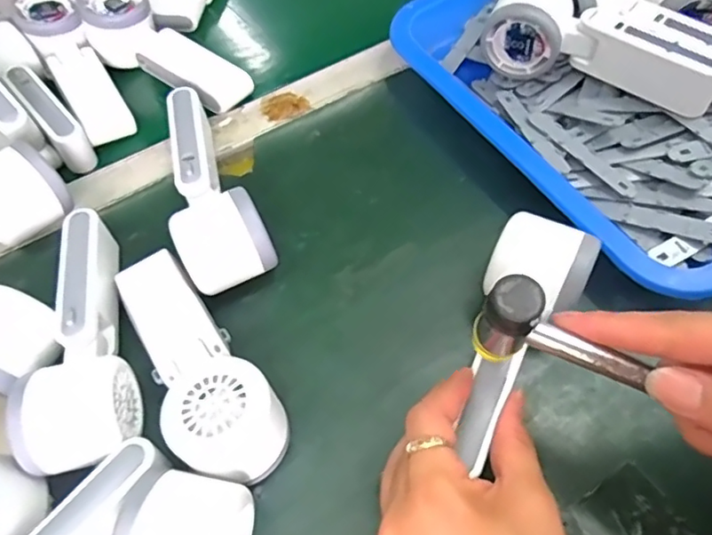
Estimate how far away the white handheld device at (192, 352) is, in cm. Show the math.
Edges: (128, 267), (261, 481)
Real size ≈ 14.8 cm
Size in the image = √((261 − 128)² + (481 − 267)²) = 252 px
Focal length ≈ 570 px
Depth = focal length × real size / size in the image = 570 × 14.8 / 252 = 33.5 cm
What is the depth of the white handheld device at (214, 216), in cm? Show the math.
Edges: (167, 95), (258, 276)
Real size ≈ 14.0 cm
Size in the image = √((258 − 167)² + (276 − 95)²) = 203 px
Depth = focal length × real size / size in the image = 570 × 14.0 / 203 = 39.3 cm
